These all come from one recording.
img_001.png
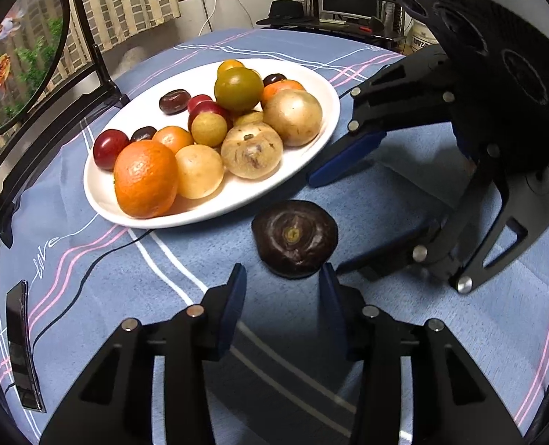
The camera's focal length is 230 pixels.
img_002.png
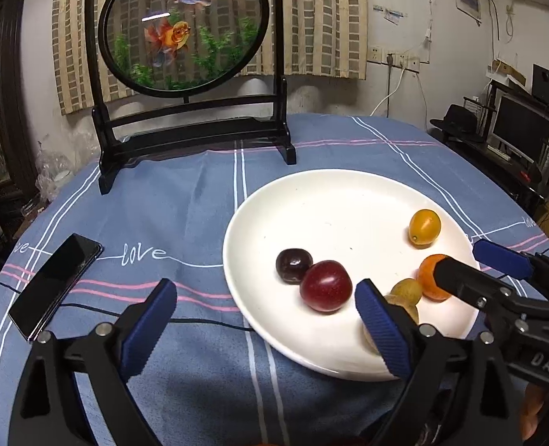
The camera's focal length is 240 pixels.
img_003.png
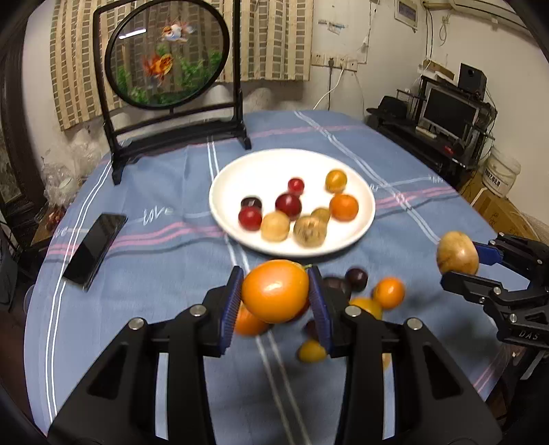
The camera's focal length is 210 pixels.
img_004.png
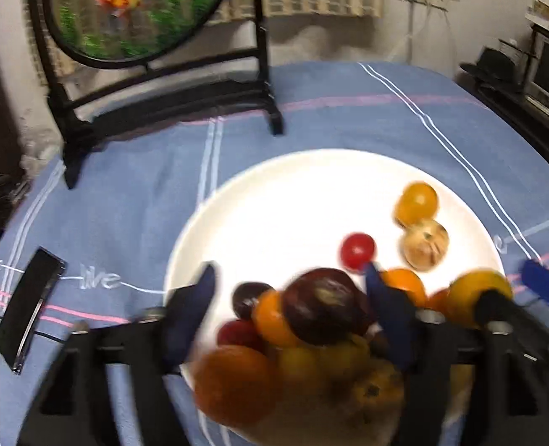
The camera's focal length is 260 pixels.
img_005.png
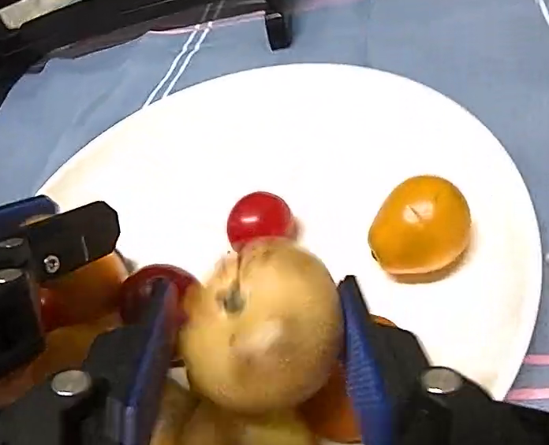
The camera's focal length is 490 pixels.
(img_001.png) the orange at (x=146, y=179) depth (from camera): 4.0 in
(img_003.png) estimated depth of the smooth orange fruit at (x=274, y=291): 3.9 in
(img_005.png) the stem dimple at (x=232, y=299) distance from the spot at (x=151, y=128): 8.3 in
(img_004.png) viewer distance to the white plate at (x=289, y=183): 9.3 in
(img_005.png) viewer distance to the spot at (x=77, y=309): 7.1 in
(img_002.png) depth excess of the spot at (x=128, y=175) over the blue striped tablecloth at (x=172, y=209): 3.3 in
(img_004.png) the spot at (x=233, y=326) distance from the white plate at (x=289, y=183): 5.5 in
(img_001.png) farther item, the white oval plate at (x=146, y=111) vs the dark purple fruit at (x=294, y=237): the white oval plate
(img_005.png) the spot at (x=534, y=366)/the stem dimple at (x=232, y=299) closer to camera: the stem dimple at (x=232, y=299)
